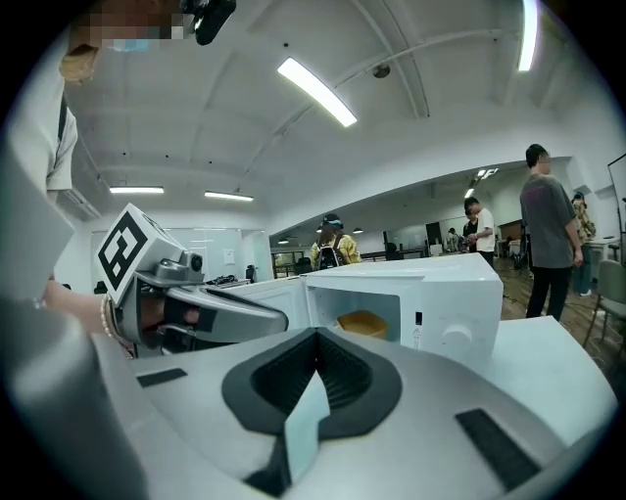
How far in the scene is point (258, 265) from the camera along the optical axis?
17.372 ft

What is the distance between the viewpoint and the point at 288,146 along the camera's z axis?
301.3 centimetres

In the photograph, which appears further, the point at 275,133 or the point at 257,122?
the point at 275,133

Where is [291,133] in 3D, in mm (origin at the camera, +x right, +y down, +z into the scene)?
(-460, -2456, 2643)

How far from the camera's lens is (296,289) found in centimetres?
43.4

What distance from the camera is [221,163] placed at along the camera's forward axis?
3.160 m

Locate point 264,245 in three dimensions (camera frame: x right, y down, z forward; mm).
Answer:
(-1776, -180, 5224)

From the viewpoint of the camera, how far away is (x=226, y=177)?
361.9cm

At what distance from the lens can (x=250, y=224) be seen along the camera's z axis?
4.775 m

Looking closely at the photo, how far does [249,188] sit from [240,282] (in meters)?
2.983

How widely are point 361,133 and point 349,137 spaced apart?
28.6 centimetres

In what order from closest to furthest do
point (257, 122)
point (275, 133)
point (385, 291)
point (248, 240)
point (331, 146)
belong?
1. point (385, 291)
2. point (257, 122)
3. point (275, 133)
4. point (331, 146)
5. point (248, 240)

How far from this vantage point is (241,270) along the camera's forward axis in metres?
4.414

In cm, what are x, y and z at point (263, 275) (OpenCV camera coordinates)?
(-183.8, 93.5, 525.0)

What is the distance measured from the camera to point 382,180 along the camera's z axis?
2556 mm

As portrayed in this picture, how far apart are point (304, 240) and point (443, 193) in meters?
5.676

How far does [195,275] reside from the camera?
0.443 ft

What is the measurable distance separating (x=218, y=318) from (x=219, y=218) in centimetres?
503.5

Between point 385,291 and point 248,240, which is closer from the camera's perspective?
point 385,291

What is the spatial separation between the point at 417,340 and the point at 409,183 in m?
2.898

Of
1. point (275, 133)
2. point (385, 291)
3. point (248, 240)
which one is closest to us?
point (385, 291)

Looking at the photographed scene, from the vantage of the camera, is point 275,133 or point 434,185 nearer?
point 275,133

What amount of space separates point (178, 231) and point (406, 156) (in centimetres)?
571.3
